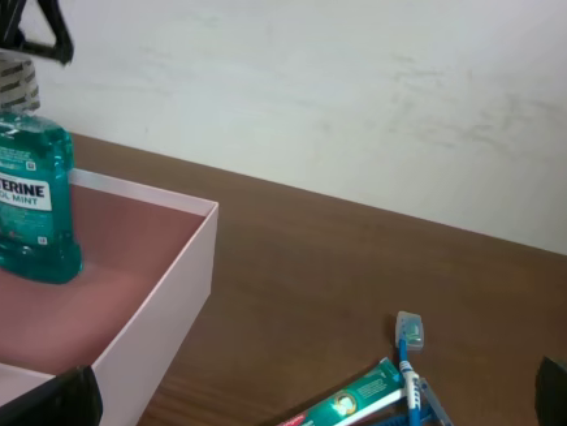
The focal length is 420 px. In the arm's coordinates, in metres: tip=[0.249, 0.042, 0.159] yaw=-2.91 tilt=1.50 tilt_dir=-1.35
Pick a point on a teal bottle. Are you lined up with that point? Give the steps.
Teal bottle: pixel (17, 143)
Going straight down, the gripper lands: below the image
Gap right in the image ≈ -0.196 m
Gap up in the image ≈ 0.218 m
Image right, in the arm's axes = (cos(yaw), sin(yaw)) = (cos(-2.91), sin(-2.91)) = (-0.973, -0.230)
Image up, in the arm's axes = (-sin(yaw), cos(yaw)) = (0.230, -0.973)
Move = gap right × image right + gap up × image up = -0.196 × (-0.973, -0.230) + 0.218 × (0.230, -0.973) = (0.241, -0.167) m
Target = tip + move = (0.249, 0.042) + (0.241, -0.167) = (0.490, -0.125) m
Length of the move = √(0.241² + (-0.167)²) = 0.293 m
Lined up (within 0.02 m)? 0.293 ≥ 0.02, so no
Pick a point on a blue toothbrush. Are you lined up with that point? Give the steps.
Blue toothbrush: pixel (407, 325)
Going straight down, the gripper lands: below the image
Gap right in the image ≈ 0.124 m
Gap up in the image ≈ 0.228 m
Image right, in the arm's axes = (cos(yaw), sin(yaw)) = (cos(-2.91), sin(-2.91)) = (-0.973, -0.230)
Image up, in the arm's axes = (-sin(yaw), cos(yaw)) = (0.230, -0.973)
Move = gap right × image right + gap up × image up = 0.124 × (-0.973, -0.230) + 0.228 × (0.230, -0.973) = (-0.068, -0.250) m
Target = tip + move = (0.249, 0.042) + (-0.068, -0.250) = (0.181, -0.208) m
Length of the move = √((-0.068)² + (-0.250)²) = 0.259 m
Lined up (within 0.02 m)? 0.259 ≥ 0.02, so no
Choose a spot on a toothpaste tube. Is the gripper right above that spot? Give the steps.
Toothpaste tube: pixel (376, 390)
Going straight down, the gripper lands: below the image
Gap right in the image ≈ 0.084 m
Gap up in the image ≈ 0.151 m
Image right, in the arm's axes = (cos(yaw), sin(yaw)) = (cos(-2.91), sin(-2.91)) = (-0.973, -0.230)
Image up, in the arm's axes = (-sin(yaw), cos(yaw)) = (0.230, -0.973)
Move = gap right × image right + gap up × image up = 0.084 × (-0.973, -0.230) + 0.151 × (0.230, -0.973) = (-0.047, -0.166) m
Target = tip + move = (0.249, 0.042) + (-0.047, -0.166) = (0.202, -0.124) m
Length of the move = √((-0.047)² + (-0.166)²) = 0.173 m
Lined up (within 0.02 m)? 0.173 ≥ 0.02, so no
